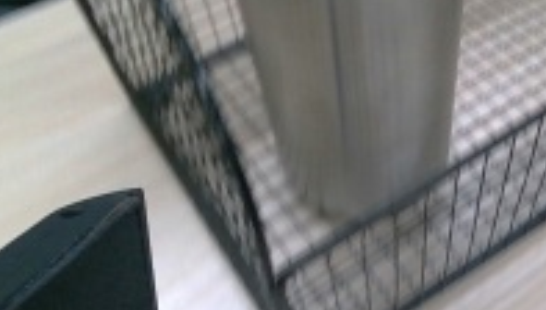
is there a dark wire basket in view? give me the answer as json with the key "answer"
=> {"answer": "yes"}
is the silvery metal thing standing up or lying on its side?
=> standing upright
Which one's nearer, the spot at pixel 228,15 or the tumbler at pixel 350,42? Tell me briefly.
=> That would be the tumbler at pixel 350,42.
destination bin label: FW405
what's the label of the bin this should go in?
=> FW405
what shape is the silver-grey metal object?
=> it's shaped like a cylinder.
